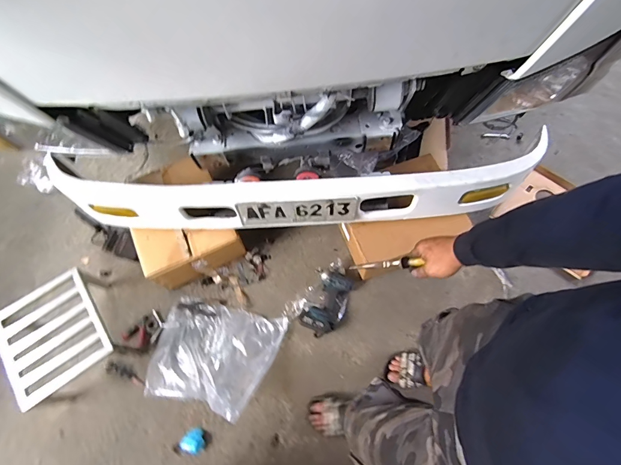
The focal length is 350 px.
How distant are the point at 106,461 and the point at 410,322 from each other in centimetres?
116.1

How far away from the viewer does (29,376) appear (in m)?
1.134

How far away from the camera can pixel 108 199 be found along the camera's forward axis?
46.08 inches

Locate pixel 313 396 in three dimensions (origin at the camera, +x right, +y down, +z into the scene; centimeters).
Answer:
(1.0, 58.3, 125.8)

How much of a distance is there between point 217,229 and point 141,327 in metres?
0.480

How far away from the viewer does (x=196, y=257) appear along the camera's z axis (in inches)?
50.05

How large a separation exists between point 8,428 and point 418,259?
1.539 m

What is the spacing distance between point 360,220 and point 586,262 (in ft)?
2.760

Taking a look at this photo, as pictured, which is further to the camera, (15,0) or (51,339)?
(51,339)

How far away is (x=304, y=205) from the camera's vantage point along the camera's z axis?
113.3 centimetres

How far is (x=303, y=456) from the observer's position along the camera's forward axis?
3.888 feet

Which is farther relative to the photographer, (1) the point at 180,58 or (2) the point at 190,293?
(2) the point at 190,293

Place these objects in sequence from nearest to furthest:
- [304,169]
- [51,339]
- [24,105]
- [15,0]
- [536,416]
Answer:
[536,416] < [15,0] < [24,105] < [304,169] < [51,339]

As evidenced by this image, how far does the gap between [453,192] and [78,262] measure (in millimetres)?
1494

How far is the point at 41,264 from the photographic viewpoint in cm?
148.3

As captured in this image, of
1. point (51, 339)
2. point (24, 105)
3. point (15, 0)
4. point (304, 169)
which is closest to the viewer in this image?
point (15, 0)

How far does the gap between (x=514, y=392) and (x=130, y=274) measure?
146.9 cm

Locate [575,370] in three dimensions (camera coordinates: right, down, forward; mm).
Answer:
(202, 106, 271)

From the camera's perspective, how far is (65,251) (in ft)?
4.951

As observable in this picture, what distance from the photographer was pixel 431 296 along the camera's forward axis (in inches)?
54.15

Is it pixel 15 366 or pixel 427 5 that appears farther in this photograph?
pixel 15 366

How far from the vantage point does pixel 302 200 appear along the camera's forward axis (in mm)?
1113

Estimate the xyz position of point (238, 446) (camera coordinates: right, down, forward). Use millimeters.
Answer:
(-248, 735, 1215)
